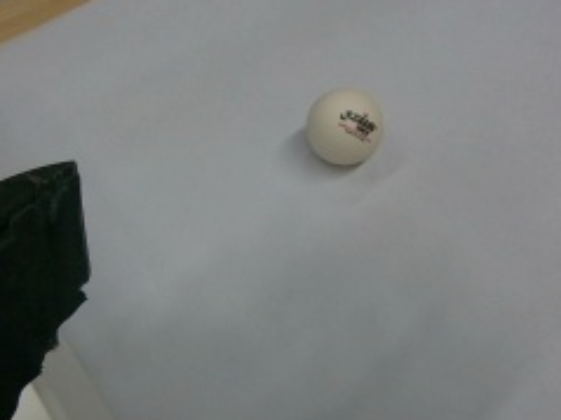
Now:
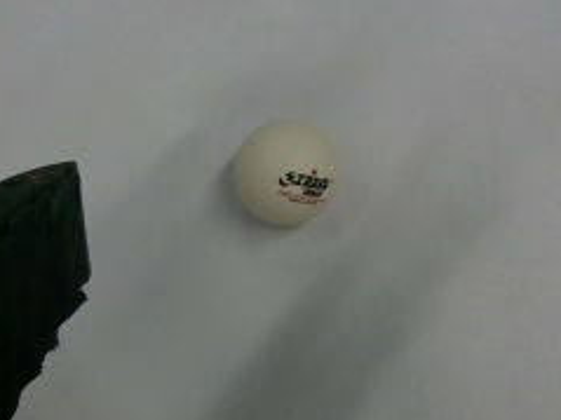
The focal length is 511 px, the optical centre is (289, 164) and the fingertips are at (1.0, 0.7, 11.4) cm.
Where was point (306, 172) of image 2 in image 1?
[360, 113]
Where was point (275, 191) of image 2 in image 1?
[336, 124]
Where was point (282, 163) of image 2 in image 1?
[343, 106]
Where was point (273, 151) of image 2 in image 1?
[335, 102]
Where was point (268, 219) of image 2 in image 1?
[327, 158]
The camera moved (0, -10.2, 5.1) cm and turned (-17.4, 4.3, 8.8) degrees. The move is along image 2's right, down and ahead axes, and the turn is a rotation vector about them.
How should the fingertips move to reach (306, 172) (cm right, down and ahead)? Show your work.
Same point in image 1: (360, 113)
Lens distortion: small
With the camera's turn undone = (360, 113) rotated by (17.4, -4.3, -8.8) degrees = (304, -61)
Disparity in y = -61 - 172 = -233 px
Pixels from centre = -61 - 164 = -225 px
Depth = (focal length * move down - pixels from centre * move ahead) / disparity = (511 * (-10.2) - (-225) * 5.1) / (-233) = (-5212.2 - (-1147.5)) / (-233) = -4064.7 / (-233) = 17.4 cm
Right of the camera = (x - centre x) * depth / focal length = (306 - 289) * 17.4 / 511 = 0.6 cm
Down from the camera = (y - centre y) * depth / focal length = (172 - 164) * 17.4 / 511 = 0.3 cm
From the fingertips = (right, down, depth) - fingertips = (0.6, 0.3, 17.4) - (1.0, 0.7, 11.4) = (-0.4, -0.4, 6.0) cm
Is that point where the fingertips would close? no
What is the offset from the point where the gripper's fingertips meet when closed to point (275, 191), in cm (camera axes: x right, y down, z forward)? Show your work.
Same point in image 1: (336, 124)
Lens distortion: small
With the camera's turn undone = (336, 124) rotated by (17.4, -4.3, -8.8) degrees = (280, -45)
Disparity in y = -45 - 191 = -236 px
Pixels from centre = -45 - 164 = -209 px
Depth = (focal length * move down - pixels from centre * move ahead) / disparity = (511 * (-10.2) - (-209) * 5.1) / (-236) = (-5212.2 - (-1065.9)) / (-236) = -4146.3 / (-236) = 17.6 cm
Right of the camera = (x - centre x) * depth / focal length = (275 - 289) * 17.6 / 511 = -0.5 cm
Down from the camera = (y - centre y) * depth / focal length = (191 - 164) * 17.6 / 511 = 0.9 cm
From the fingertips = (right, down, depth) - fingertips = (-0.5, 0.9, 17.6) - (1.0, 0.7, 11.4) = (-1.5, 0.2, 6.2) cm
Is that point where the fingertips would close? no
